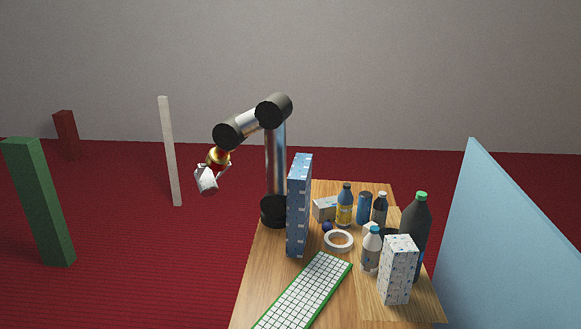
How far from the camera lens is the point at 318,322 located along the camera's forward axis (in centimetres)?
102.7

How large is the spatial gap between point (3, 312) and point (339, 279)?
1979 mm

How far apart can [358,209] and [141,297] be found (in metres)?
1.463

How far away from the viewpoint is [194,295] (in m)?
2.140

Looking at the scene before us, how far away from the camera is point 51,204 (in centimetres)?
213.2

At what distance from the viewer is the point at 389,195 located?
163.9 cm

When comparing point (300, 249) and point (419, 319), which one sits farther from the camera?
point (300, 249)

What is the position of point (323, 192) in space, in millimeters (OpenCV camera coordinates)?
(150, 126, 1654)

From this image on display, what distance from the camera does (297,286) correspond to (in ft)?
3.698

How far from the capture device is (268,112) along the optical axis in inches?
47.52

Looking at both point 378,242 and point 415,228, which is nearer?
point 415,228

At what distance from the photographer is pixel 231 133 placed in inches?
48.25

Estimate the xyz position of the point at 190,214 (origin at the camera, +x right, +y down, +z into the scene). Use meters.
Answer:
(-0.787, 0.395, 2.863)

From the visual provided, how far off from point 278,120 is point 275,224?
0.415 metres

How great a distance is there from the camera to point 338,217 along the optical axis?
1.398m

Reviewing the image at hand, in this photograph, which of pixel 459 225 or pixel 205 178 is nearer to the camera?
pixel 205 178

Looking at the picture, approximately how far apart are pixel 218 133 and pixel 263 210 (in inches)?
13.69
